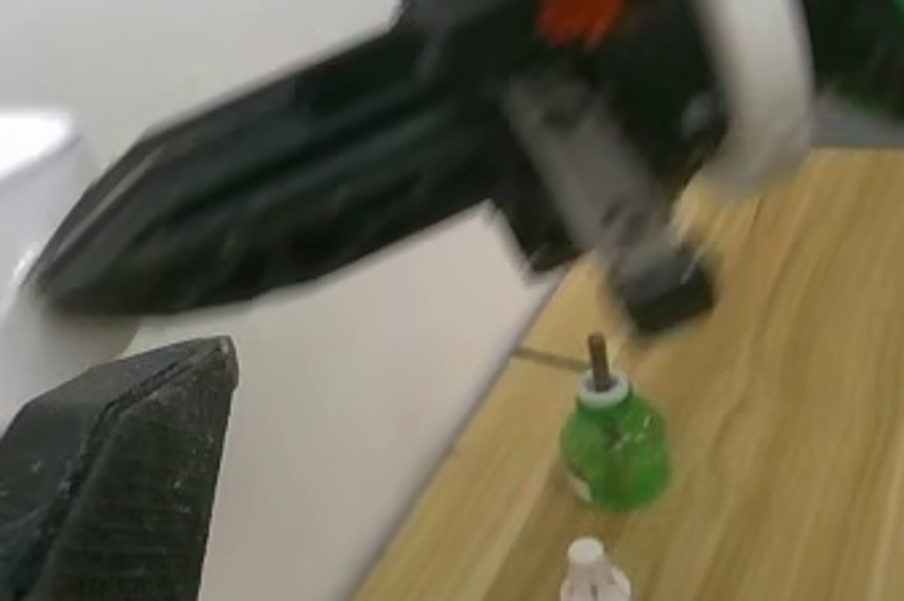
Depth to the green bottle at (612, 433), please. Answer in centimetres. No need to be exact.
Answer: 44 centimetres.
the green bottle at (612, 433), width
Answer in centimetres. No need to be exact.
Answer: 4 centimetres.
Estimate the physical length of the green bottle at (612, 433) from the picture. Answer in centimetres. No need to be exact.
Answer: 7 centimetres.
